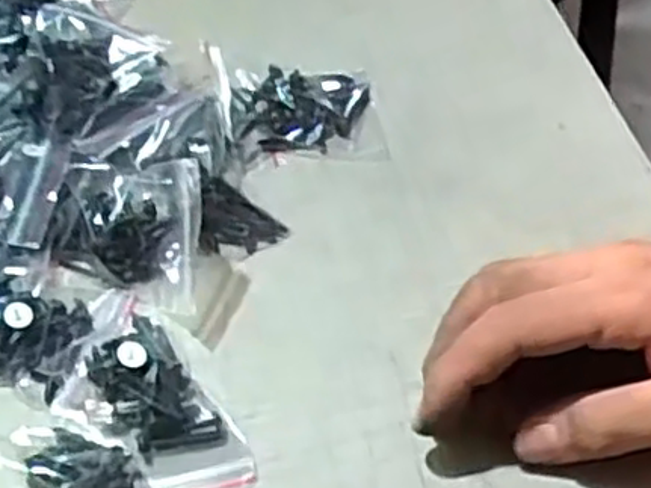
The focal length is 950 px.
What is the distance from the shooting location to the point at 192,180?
0.394 metres

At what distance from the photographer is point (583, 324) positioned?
0.314m

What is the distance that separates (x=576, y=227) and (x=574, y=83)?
3.87 inches

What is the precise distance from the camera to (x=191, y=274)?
392 mm

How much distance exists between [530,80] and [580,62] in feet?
0.092

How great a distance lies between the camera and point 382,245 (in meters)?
0.412

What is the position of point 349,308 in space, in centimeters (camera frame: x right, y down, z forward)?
(1.0, 2.7, 38.8)

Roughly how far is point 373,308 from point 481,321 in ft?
0.230

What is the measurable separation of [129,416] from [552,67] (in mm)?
291

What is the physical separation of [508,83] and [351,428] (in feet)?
0.721

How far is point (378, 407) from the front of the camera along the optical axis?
1.175 ft

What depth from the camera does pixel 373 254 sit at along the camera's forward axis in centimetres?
40.8

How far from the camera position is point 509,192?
437mm

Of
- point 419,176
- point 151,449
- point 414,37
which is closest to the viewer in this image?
point 151,449

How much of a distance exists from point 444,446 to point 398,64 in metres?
0.226

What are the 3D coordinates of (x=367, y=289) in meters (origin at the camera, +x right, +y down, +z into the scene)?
(0.018, 0.019, 0.395)

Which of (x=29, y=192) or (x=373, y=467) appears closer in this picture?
(x=373, y=467)

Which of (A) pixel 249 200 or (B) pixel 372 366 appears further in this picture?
(A) pixel 249 200

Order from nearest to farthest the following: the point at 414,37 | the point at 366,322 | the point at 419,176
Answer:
the point at 366,322 → the point at 419,176 → the point at 414,37

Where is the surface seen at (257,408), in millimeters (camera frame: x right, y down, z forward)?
(-26, 62, 354)

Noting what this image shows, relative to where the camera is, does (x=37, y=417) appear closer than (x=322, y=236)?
Yes

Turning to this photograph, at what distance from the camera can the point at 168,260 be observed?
39.1cm

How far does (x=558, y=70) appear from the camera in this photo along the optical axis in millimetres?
496
